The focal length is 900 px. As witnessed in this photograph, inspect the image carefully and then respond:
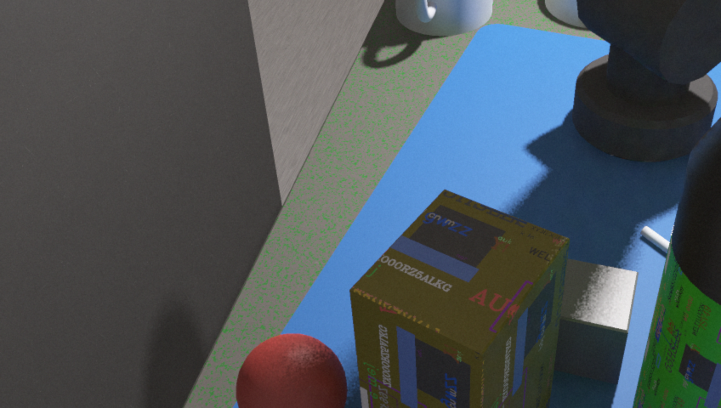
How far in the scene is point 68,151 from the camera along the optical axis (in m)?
0.83

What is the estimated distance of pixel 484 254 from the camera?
384mm

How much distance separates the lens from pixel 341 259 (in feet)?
1.86

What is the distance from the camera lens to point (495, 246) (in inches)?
15.25

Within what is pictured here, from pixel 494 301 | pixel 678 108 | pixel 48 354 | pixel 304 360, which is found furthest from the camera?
pixel 48 354

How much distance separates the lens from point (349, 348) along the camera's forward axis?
1.681ft

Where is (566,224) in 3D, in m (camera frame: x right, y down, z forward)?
(0.132, 0.013, 0.576)

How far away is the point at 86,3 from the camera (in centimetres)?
83.2

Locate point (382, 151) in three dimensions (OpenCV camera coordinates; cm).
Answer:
(1.6, -3.8, 64.9)

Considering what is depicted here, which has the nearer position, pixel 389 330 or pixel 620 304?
pixel 389 330

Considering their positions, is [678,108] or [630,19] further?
[678,108]

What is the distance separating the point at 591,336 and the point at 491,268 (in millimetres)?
114

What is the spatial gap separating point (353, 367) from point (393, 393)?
100 millimetres

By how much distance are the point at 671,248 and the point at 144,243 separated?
29.58 inches

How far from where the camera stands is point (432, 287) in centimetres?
37.2

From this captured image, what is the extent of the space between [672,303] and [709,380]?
32 millimetres

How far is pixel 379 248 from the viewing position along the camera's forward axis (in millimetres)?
571

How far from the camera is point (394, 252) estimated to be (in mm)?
389

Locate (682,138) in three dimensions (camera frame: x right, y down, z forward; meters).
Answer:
(0.216, -0.044, 0.602)

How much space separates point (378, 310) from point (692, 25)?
1.006 ft

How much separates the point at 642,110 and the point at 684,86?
0.104ft

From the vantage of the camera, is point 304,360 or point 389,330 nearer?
point 389,330

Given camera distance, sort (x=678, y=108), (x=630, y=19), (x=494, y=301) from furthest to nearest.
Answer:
(x=678, y=108)
(x=630, y=19)
(x=494, y=301)
